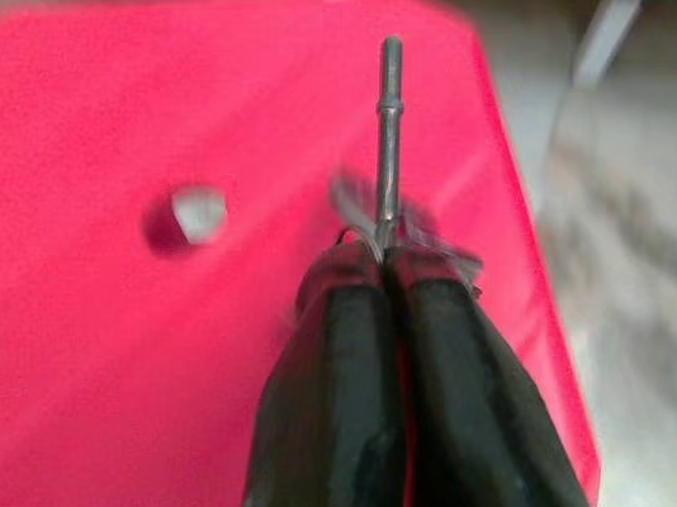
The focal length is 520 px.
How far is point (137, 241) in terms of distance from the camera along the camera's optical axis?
17.3cm

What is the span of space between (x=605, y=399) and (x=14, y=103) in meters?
0.608

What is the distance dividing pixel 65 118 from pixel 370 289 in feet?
0.606

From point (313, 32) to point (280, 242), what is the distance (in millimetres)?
105

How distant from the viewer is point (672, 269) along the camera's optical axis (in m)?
0.633

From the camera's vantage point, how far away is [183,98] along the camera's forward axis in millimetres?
205

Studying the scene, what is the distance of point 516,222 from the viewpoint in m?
0.173

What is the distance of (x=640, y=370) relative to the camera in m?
0.578

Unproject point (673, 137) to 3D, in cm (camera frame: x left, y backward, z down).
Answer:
(-51.5, -74.2, -17.8)

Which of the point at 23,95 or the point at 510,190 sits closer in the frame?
the point at 510,190

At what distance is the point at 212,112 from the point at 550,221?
0.577 m

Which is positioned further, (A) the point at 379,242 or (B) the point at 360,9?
(B) the point at 360,9

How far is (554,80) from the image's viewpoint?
785 mm

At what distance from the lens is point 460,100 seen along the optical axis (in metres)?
0.200

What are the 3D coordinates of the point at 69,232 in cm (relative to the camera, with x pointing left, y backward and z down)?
(9.2, -17.6, -0.7)

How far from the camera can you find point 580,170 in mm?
709

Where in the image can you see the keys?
(389, 140)

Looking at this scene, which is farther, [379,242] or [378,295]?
[379,242]
